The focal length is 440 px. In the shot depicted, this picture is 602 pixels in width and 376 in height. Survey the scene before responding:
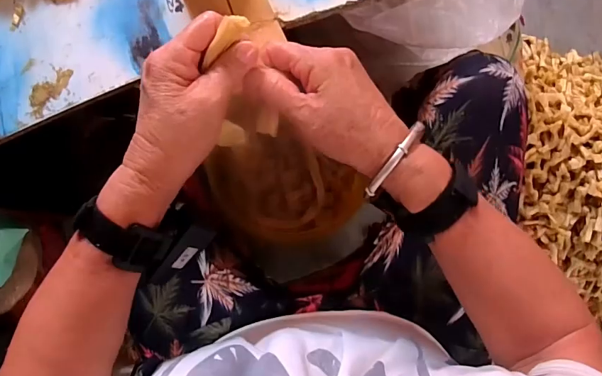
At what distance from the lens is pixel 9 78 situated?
0.368m

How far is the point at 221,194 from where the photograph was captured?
24.68 inches

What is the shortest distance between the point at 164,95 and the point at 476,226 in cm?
22.3

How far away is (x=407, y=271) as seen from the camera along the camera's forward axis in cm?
44.5

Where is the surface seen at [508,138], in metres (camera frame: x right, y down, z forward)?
(0.212, -0.046, 0.408)

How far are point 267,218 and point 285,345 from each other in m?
0.350

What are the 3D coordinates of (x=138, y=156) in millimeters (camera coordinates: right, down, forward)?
(-105, -20, 271)

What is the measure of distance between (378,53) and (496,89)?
28.8 cm

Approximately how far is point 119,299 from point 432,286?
0.973 ft

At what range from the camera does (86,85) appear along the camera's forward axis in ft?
1.216

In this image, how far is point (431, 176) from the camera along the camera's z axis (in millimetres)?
283

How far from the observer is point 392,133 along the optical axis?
286 mm

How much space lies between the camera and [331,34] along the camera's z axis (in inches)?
28.41

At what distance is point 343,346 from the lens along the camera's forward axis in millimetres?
331

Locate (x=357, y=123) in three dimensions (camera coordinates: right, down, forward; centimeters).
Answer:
(3.7, -4.2, 28.3)

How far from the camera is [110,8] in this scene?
37.8 centimetres
